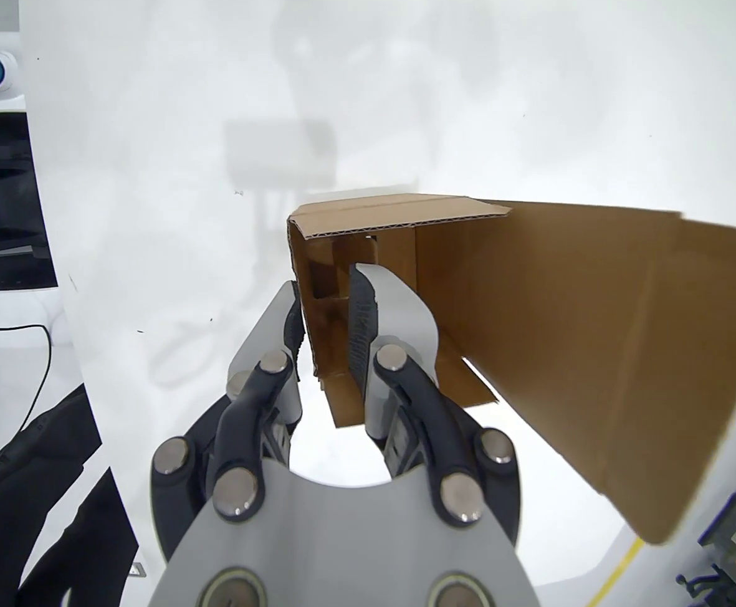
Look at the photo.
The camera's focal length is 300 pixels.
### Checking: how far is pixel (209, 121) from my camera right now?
The depth of pixel (209, 121) is 17.4 centimetres.

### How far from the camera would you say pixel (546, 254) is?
The distance between the camera and pixel (546, 254) comes out to 9.4 centimetres.

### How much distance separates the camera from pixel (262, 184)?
The scene depth at pixel (262, 184) is 19.2 centimetres.

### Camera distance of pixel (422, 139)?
Seen from the camera, pixel (422, 139) lies at a depth of 19.6 centimetres.

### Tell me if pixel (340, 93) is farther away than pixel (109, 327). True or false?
false

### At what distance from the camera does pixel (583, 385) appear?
Along the camera's viewing axis, pixel (583, 385) is 8.7 centimetres out.

